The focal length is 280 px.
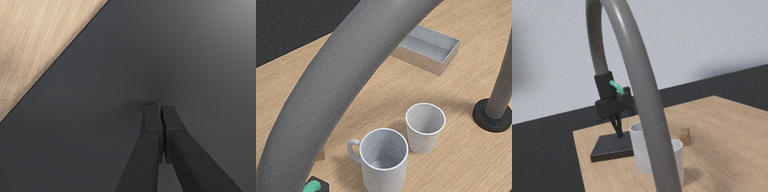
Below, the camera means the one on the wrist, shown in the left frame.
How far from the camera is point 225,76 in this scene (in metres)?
0.133

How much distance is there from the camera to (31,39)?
0.159m

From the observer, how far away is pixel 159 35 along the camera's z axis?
13.0cm

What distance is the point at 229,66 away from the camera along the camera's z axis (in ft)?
0.432

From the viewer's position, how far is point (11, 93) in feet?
0.556

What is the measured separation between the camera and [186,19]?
0.127 meters

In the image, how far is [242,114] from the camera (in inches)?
5.43
